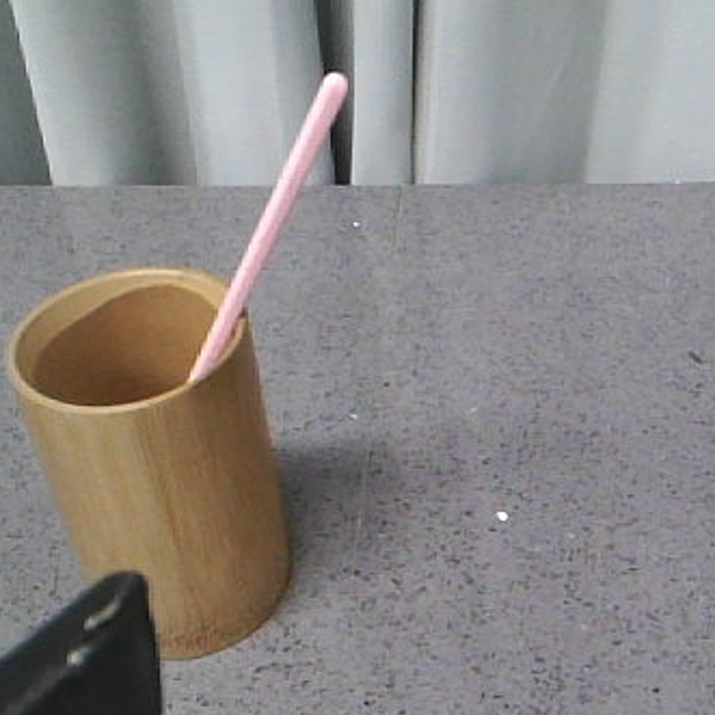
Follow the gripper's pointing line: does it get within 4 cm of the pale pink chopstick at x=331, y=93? nope
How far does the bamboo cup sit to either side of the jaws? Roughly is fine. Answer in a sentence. The lateral move that lines the hand up with the bamboo cup is 11 cm left.
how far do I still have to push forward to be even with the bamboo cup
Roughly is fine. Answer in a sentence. Projected onto the approach axis, the distance from the fingertips to the bamboo cup comes to 21 cm.
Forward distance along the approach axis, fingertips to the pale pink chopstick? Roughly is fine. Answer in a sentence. Along the tool axis, the pale pink chopstick sits beyond the tool tip by 24 cm.
